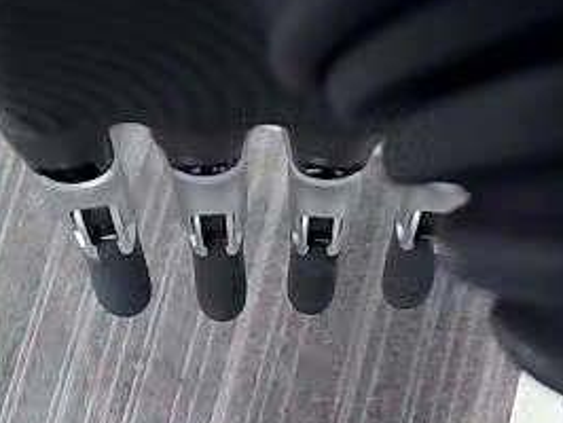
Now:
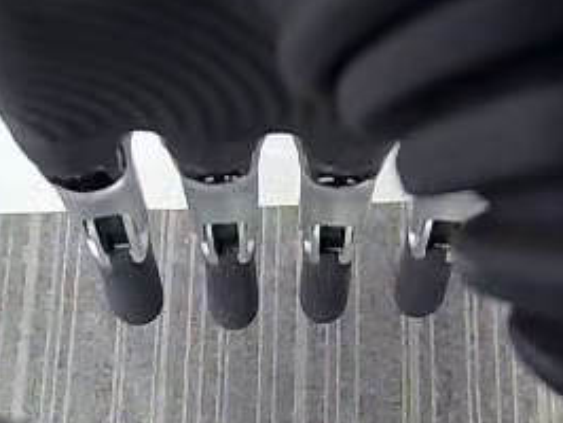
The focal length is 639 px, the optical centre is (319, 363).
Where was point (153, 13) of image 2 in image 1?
on the gripper
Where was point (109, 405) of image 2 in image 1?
[33, 300]
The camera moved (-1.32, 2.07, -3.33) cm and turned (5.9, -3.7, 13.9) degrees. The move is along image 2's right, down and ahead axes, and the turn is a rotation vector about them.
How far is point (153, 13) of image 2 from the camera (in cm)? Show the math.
Match in image 1: it moves with the camera, so can't triangulate
Depth: about 7.0 cm
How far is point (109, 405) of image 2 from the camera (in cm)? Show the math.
Match in image 1: (33, 300)
Lens distortion: small
Corrected for the turn = (33, 300) rotated by (-5.9, 3.7, -13.9) degrees = (82, 430)
Shift in x = 82 - 109 = -27 px
Pixels from centre = 82 - 319 = -237 px
Depth = (focal length * move right - pixels from centre * move ahead) / shift = (639 * (-1.32) - (-237) * (-3.33)) / (-27) = (-843.48 - 789.21) / (-27) = -1632.69 / (-27) = 60.5 cm
